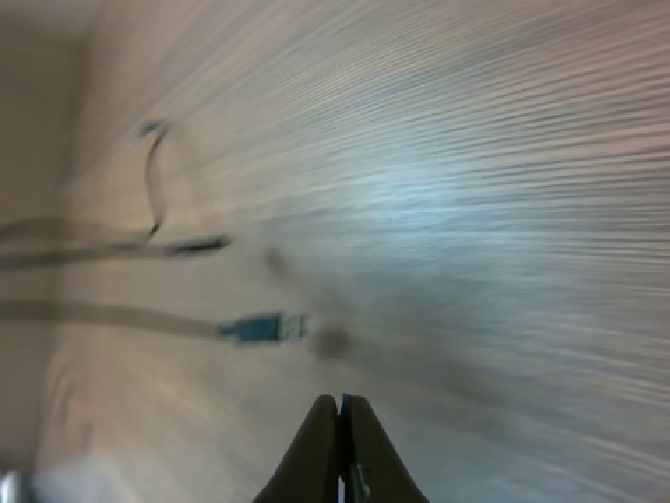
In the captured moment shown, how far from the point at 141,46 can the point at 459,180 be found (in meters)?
0.497

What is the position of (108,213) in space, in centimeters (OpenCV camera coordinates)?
(-28.7, -4.9, 57.5)

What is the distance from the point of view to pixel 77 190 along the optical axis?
28.67 inches

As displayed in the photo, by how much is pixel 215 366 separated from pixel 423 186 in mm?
210

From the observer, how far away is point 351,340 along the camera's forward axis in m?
0.224

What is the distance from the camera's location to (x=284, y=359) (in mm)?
265

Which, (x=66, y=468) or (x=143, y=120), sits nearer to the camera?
(x=143, y=120)

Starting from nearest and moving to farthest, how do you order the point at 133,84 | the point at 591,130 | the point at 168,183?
the point at 591,130 → the point at 168,183 → the point at 133,84

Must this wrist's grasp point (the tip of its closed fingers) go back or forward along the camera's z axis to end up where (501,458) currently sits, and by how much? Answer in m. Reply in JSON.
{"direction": "forward", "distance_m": 0.066}

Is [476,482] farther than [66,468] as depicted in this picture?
No

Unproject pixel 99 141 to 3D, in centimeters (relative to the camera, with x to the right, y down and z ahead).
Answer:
(-33.5, -15.6, 64.6)

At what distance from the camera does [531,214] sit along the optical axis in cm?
16.1

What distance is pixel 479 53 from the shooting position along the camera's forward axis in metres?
0.184

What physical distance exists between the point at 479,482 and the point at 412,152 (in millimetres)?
138

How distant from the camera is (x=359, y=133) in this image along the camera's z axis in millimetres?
234

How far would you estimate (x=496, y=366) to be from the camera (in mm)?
166

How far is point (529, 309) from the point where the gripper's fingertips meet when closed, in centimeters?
9.4

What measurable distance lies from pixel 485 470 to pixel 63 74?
913mm

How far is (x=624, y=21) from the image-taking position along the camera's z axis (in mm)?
143

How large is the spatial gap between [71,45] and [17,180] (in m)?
0.257

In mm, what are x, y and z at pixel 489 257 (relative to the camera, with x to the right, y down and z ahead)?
(59, 2, 172)

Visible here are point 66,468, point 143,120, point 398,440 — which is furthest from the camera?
point 66,468

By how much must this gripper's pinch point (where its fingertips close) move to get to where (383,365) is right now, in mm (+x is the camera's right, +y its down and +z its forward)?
(21, 18, 113)

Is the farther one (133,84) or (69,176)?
(69,176)

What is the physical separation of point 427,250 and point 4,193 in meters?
0.819

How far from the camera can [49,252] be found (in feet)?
2.602

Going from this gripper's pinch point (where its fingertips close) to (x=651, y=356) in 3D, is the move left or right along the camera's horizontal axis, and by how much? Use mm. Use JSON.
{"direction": "right", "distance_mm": 91}
